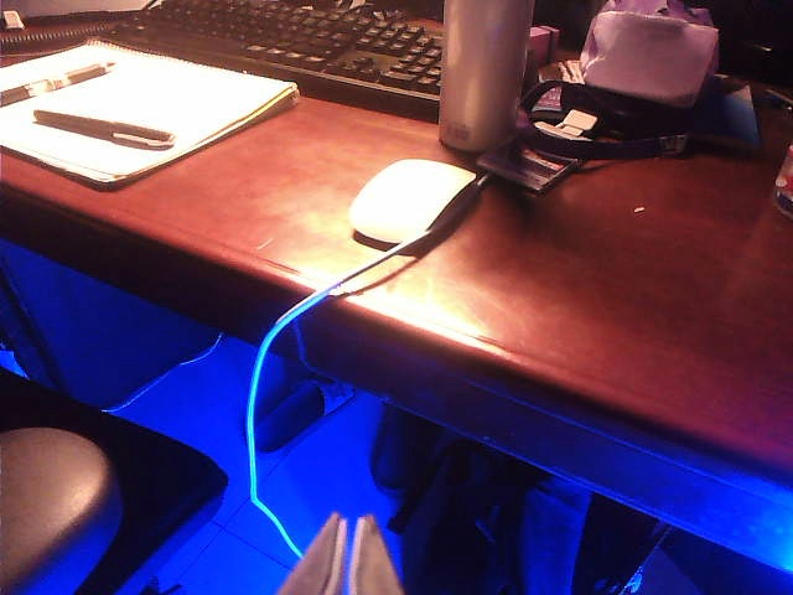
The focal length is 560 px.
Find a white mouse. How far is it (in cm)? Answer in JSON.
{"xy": [411, 200], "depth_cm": 37.7}
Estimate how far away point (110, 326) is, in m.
1.147
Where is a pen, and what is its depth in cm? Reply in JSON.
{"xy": [103, 128], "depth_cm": 46.7}
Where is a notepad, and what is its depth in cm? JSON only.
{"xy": [138, 104], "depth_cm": 51.4}
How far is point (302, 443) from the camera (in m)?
1.168
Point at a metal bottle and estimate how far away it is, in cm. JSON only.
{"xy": [486, 68], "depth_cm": 42.3}
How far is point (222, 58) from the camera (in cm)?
59.5
